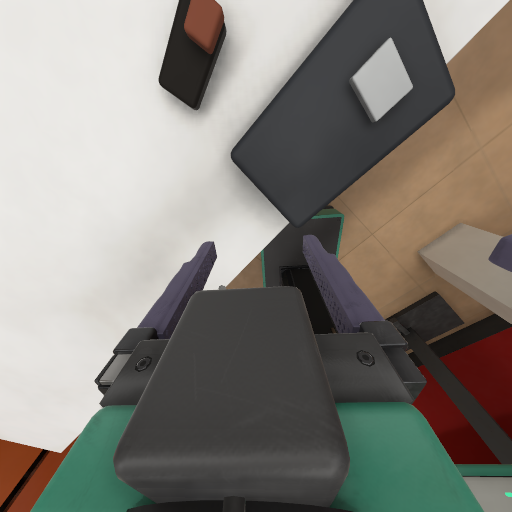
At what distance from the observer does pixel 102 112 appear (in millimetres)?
250

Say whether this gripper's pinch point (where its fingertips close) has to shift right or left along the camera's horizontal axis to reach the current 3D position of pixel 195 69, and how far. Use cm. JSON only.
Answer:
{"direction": "left", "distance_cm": 7.3}

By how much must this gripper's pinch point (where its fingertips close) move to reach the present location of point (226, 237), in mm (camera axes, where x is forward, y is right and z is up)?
(169, -58, 26)

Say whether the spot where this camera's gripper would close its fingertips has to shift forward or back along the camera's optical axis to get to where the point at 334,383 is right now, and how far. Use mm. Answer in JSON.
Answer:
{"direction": "back", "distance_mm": 121}

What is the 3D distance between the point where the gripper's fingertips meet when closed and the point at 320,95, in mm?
176

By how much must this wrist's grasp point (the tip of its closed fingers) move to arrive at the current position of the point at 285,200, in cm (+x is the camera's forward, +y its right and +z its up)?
(7.6, 3.7, 6.6)

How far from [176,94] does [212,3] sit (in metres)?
0.087

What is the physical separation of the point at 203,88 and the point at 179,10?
63 millimetres

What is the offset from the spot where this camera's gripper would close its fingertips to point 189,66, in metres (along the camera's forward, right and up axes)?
(0.042, -0.080, 0.212)

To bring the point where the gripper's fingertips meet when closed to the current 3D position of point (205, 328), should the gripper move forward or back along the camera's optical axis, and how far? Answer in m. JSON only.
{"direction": "back", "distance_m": 0.129}

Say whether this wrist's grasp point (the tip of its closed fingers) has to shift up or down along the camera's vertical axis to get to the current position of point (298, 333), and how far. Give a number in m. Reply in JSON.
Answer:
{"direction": "down", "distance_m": 0.025}

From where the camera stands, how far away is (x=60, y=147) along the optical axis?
0.272 metres

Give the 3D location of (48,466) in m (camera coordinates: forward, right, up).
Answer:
(1.073, -1.234, -1.252)

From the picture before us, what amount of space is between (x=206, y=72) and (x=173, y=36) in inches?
1.69

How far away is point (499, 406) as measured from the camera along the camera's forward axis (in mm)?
1167

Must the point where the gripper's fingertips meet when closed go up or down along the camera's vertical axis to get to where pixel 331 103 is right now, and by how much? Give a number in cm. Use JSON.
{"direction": "up", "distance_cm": 15.5}

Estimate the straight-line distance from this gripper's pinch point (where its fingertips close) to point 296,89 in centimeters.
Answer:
17.2

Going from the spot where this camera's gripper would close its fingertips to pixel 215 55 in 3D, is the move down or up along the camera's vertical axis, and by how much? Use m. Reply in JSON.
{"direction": "up", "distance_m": 0.225}

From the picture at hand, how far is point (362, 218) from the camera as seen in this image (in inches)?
42.27

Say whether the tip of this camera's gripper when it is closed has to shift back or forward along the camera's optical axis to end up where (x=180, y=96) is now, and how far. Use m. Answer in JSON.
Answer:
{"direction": "forward", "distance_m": 0.056}
